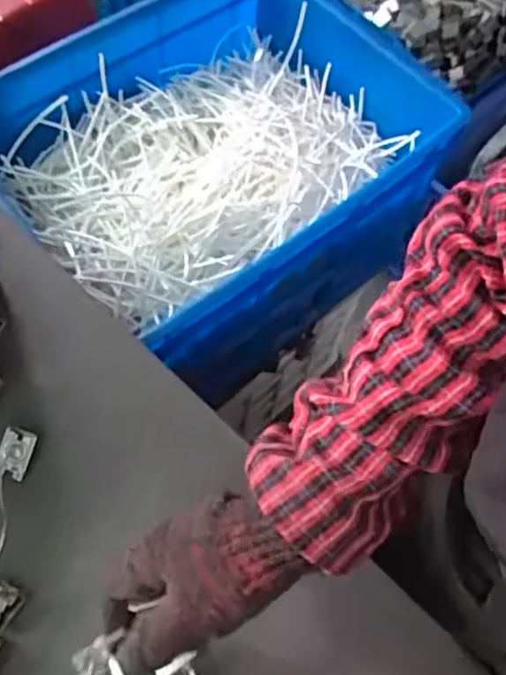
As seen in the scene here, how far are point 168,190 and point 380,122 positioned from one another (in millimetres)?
343

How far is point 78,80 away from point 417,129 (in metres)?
0.452

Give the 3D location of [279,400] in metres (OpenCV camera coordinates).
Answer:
(0.051, 0.119, 1.295)

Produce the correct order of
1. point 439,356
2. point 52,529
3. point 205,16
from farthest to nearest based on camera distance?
point 205,16 → point 52,529 → point 439,356

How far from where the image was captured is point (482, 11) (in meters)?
1.286

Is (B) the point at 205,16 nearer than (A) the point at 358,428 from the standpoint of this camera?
No

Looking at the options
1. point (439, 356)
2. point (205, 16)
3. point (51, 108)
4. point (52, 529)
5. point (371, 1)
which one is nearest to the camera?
point (439, 356)

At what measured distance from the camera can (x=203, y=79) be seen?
3.176ft

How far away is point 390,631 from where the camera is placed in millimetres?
508

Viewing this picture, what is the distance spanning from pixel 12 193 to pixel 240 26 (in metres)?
0.459

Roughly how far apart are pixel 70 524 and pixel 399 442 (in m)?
0.294

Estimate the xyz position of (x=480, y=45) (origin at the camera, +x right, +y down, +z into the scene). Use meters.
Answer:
(0.476, -0.611, 1.384)

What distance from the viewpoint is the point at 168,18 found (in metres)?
0.951

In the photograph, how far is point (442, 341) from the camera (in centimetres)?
36.9

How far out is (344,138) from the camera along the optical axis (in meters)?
0.925

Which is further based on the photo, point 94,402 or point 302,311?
point 302,311

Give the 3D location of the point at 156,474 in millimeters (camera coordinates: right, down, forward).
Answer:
(-82, 114, 569)

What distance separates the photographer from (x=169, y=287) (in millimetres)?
800

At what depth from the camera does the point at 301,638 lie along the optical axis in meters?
0.506

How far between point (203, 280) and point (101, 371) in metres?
0.256

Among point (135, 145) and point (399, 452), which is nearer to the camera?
point (399, 452)

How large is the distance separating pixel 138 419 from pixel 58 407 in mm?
68

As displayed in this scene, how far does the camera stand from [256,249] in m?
0.860
